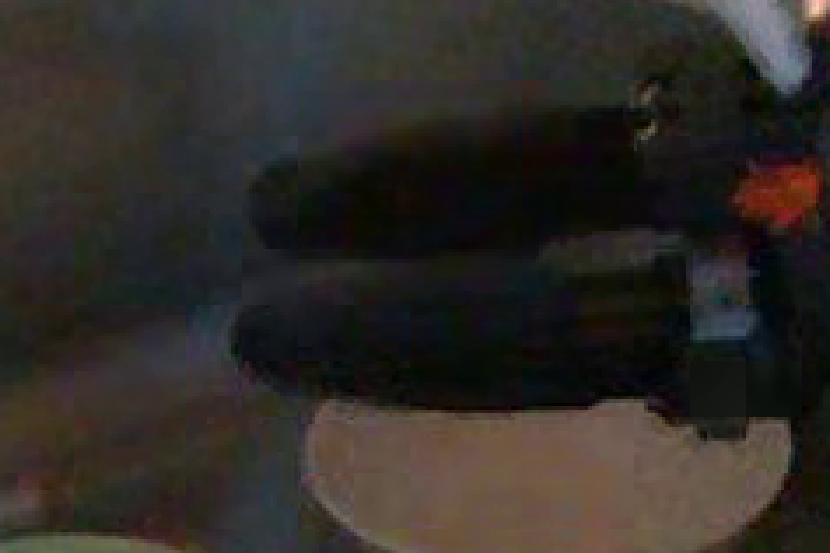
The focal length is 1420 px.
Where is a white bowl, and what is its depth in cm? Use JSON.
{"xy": [558, 523], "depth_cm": 45.6}
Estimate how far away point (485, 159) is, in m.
0.25
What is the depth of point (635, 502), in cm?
45.7
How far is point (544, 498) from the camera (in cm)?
46.3
